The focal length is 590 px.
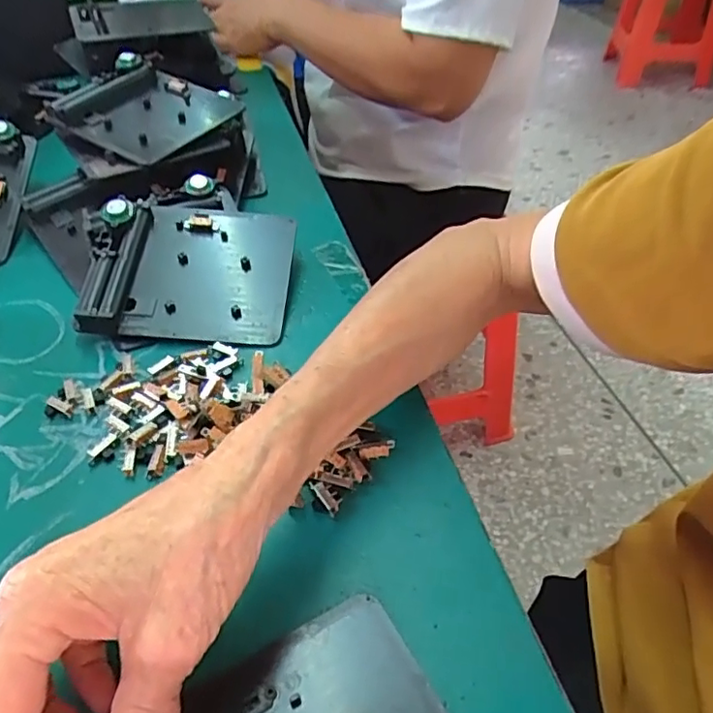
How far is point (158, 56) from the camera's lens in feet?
2.02

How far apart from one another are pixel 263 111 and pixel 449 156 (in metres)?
0.26

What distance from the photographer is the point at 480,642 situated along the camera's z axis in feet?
0.82

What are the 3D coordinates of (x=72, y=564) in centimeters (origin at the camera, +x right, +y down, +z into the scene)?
(-9.1, 6.7, 19.0)

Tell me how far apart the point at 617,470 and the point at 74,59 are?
3.772 feet

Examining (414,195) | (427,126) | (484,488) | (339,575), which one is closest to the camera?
(339,575)

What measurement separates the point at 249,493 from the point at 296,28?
29.65 inches

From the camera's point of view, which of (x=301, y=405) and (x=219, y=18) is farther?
(x=219, y=18)

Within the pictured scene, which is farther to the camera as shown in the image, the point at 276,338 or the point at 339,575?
the point at 276,338

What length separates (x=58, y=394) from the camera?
34.9cm

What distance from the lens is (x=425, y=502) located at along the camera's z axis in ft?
0.98

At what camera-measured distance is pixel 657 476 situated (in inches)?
47.15

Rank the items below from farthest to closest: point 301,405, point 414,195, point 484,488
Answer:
1. point 484,488
2. point 414,195
3. point 301,405

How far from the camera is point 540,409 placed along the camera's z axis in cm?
134.2

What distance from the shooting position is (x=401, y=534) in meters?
0.29

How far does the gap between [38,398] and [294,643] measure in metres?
0.22

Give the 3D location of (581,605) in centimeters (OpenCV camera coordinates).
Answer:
(14.7, 16.3, 38.6)

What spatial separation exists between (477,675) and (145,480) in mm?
184

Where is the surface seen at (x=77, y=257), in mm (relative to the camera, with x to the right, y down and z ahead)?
(-210, -75, 444)

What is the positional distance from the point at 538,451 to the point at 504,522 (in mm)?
191

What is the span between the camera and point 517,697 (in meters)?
0.23

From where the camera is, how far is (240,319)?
389 millimetres

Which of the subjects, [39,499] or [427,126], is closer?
[39,499]
